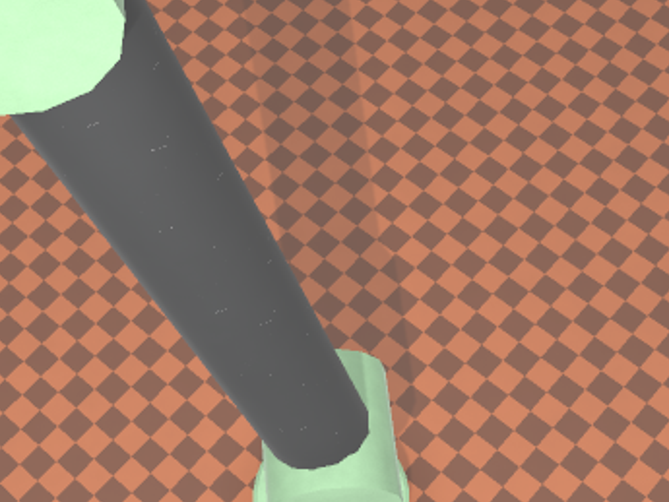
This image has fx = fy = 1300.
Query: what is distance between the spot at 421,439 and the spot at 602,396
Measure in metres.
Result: 0.163 m
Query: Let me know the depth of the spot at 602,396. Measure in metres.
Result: 1.162 m
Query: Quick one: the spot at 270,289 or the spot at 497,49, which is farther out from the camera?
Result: the spot at 497,49
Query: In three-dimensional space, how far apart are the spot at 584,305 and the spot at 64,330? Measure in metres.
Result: 0.480 m
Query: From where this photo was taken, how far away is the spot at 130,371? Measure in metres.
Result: 1.179 m
